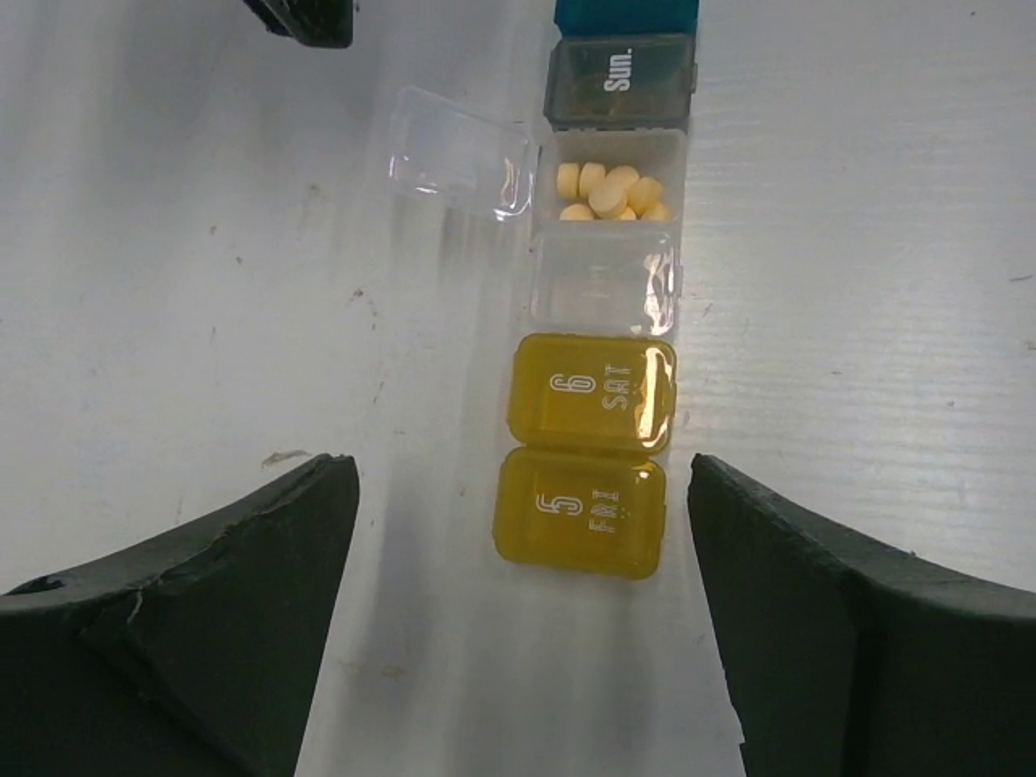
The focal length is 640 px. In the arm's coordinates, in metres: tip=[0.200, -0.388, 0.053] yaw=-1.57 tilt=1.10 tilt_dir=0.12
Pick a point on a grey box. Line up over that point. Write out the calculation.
Grey box: at (624, 81)
Going straight down, the gripper lands at: (527, 474)
Offset right in the picture ≈ 0.026 m
Offset up in the picture ≈ 0.105 m
Picture right, in the arm's axes = (cos(yaw), sin(yaw)) = (cos(-1.57), sin(-1.57)) = (0.001, -1.000)
Picture up, in the arm's axes = (-sin(yaw), cos(yaw)) = (1.000, 0.001)
Move = offset right * picture right + offset up * picture up = 0.026 * (0.001, -1.000) + 0.105 * (1.000, 0.001) = (0.105, -0.026) m
New position = tip + move = (0.200, -0.388) + (0.105, -0.026) = (0.305, -0.414) m
Length of the move = sqrt(0.105^2 + (-0.026)^2) = 0.108 m
Already lined up (within 0.02 m)? 0.108 >= 0.02, so no
